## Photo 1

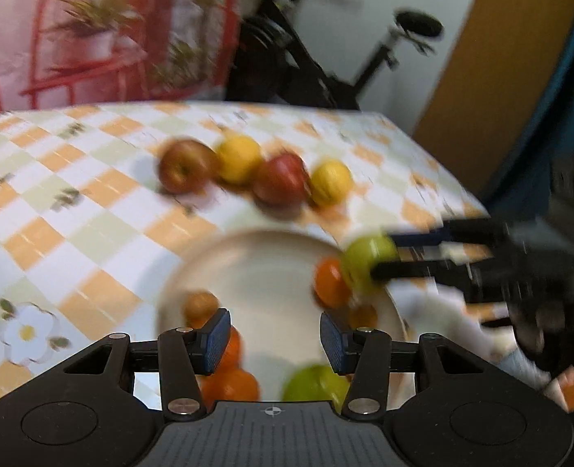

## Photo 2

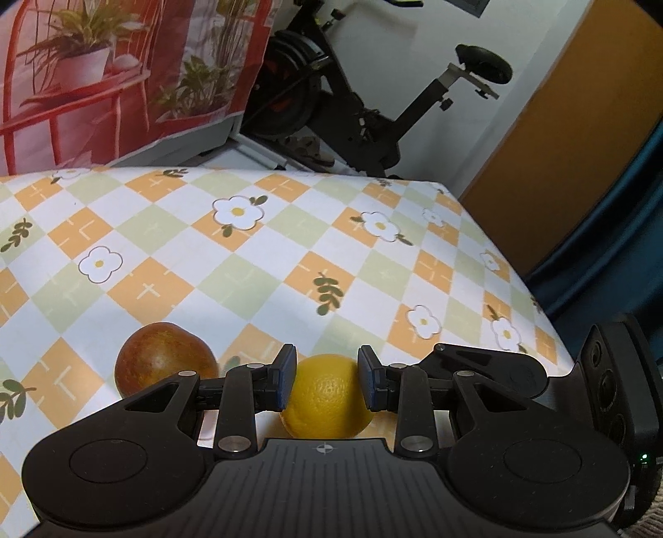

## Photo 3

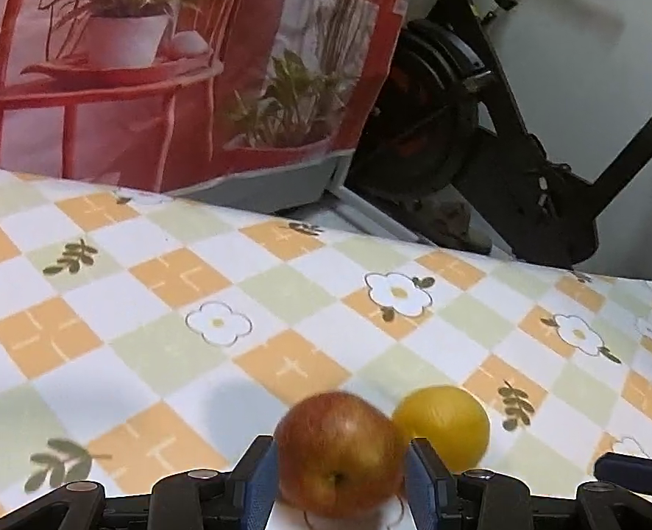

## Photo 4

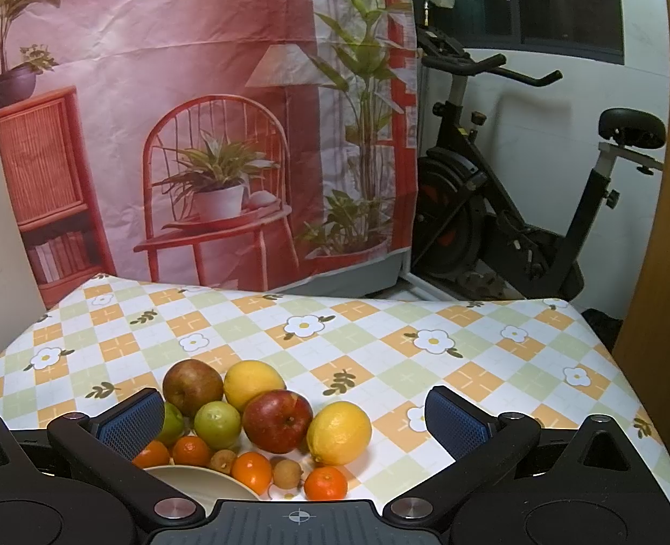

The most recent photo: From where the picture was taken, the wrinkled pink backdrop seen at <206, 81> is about 34.7 inches away.
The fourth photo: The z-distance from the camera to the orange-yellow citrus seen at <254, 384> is 15.2 inches.
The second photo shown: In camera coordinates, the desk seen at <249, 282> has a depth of 10.7 inches.
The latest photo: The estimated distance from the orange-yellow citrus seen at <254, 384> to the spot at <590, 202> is 40.9 inches.
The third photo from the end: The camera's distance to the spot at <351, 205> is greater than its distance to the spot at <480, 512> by 14.4 inches.
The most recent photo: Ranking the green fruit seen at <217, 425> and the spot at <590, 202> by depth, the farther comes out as the spot at <590, 202>.
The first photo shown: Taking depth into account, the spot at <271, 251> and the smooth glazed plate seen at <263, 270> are 0.8 inches apart.
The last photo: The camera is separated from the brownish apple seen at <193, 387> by 14.8 inches.
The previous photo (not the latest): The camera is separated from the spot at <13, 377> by 10.8 inches.
